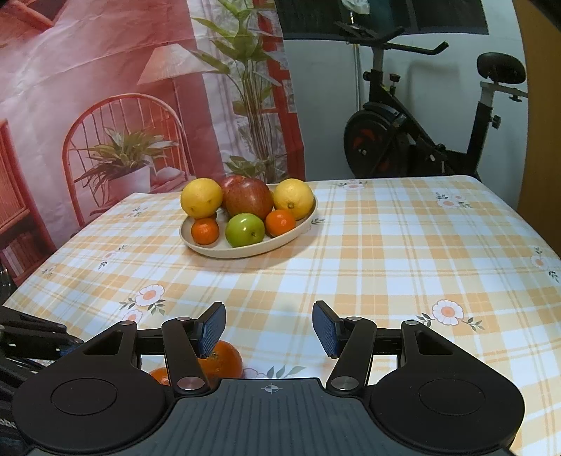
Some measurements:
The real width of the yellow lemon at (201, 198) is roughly 5.7 cm.
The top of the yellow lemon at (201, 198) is 8.1 cm above the table.
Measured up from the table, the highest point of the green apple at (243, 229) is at 4.7 cm.
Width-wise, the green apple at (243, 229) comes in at 4.7 cm.
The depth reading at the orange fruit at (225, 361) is 16.1 cm.
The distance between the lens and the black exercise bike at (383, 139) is 113.8 cm.
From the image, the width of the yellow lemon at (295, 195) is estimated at 5.4 cm.
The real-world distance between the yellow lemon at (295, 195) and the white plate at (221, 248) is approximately 11.6 cm.
